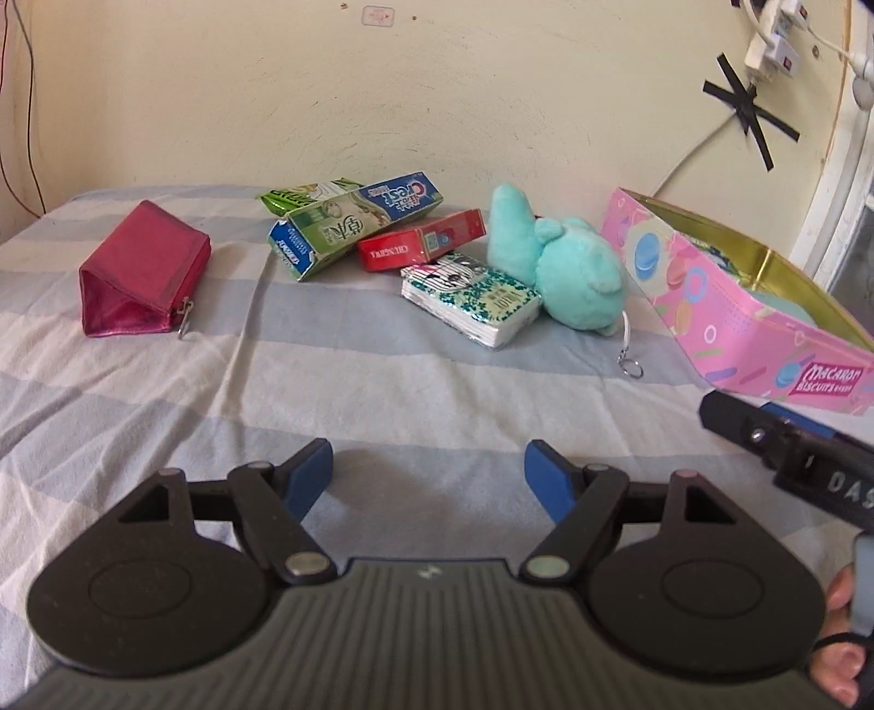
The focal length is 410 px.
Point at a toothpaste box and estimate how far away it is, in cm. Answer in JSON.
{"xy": [355, 224], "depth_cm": 28.1}
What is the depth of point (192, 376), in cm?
18.0
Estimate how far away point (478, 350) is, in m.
0.233
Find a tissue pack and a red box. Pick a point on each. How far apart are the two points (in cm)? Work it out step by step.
Tissue pack: pixel (470, 301), depth ≈ 23.2 cm
Red box: pixel (421, 246), depth ≈ 25.1 cm
Difference in the image plane ≈ 4.7 cm
Depth difference = 25.1 − 23.2 = 1.9 cm
Straight-line distance = √(difference in the image plane² + depth difference²) = √(4.7² + 1.9²) = 5.1 cm
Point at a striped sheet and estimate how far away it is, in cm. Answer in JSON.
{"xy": [383, 394], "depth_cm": 19.5}
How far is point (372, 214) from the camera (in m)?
0.299
